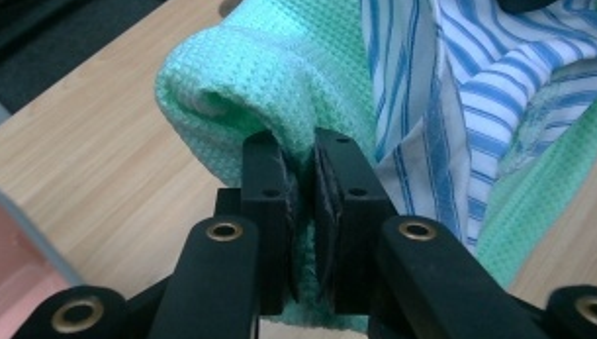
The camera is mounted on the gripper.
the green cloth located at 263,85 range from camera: 0.096 metres.
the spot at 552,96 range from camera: 0.141 metres.
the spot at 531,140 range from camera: 0.142 metres.
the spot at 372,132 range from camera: 0.131 metres.
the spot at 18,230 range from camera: 0.265 metres.
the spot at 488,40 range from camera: 0.137 metres.
